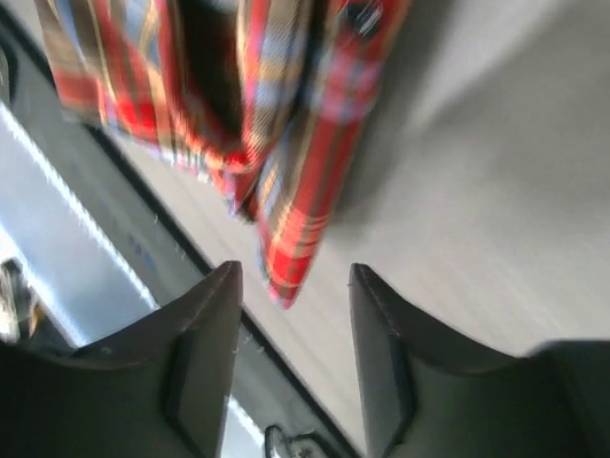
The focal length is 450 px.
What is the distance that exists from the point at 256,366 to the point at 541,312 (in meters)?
0.255

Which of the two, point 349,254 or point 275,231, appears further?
point 349,254

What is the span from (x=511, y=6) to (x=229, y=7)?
0.093m

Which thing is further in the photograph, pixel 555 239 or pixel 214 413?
pixel 555 239

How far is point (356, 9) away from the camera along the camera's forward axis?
0.127 m

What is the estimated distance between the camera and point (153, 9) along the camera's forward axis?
0.164 metres

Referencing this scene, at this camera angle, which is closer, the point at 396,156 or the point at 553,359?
the point at 553,359

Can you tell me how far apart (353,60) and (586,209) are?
0.097 m

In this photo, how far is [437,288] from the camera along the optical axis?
21.7cm

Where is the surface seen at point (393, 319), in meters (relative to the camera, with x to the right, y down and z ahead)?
(0.019, 0.019, 0.095)

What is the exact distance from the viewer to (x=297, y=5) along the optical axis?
0.127 m

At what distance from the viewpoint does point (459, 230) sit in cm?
19.3

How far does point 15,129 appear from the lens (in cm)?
47.0

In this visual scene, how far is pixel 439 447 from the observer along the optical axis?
0.209 ft

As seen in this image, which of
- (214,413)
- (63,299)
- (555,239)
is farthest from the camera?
(63,299)

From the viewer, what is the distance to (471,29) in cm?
15.1

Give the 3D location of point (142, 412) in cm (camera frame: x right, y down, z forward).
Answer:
(-2.3, 2.6, 6.4)

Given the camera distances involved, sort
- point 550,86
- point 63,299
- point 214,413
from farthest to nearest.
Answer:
point 63,299
point 550,86
point 214,413

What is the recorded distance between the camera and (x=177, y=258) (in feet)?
1.247

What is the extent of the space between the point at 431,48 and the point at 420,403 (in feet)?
0.441

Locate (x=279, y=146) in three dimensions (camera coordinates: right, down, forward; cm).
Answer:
(-1.0, -3.3, 17.7)

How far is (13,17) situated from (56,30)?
0.169 metres

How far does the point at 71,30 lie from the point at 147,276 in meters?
0.260
